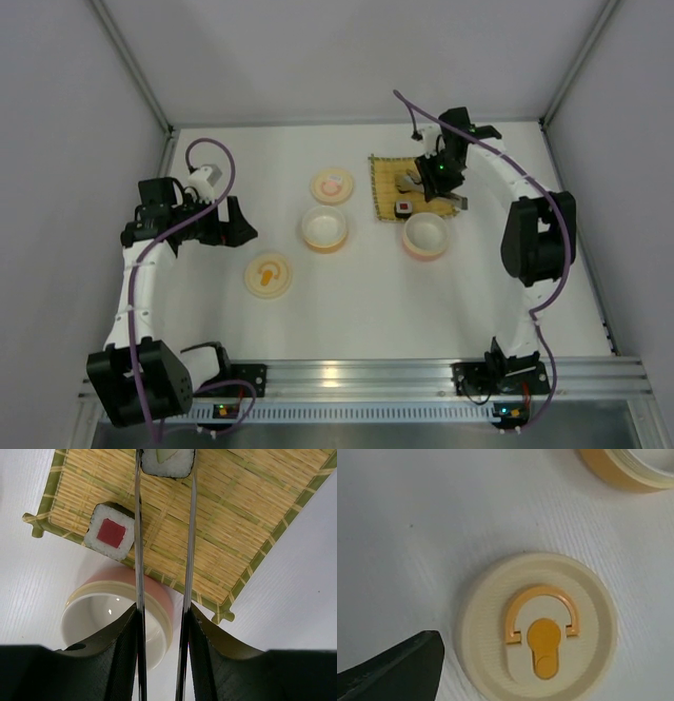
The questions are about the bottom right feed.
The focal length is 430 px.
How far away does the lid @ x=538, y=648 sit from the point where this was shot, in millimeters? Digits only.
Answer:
296
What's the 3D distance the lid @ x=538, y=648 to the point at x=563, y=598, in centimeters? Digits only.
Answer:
3.9
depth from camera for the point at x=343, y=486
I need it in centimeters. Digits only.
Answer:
28.1
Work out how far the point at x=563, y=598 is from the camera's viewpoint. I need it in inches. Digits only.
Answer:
11.9
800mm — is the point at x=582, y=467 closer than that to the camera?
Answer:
Yes.
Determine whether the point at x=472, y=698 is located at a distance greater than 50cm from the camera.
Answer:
No.
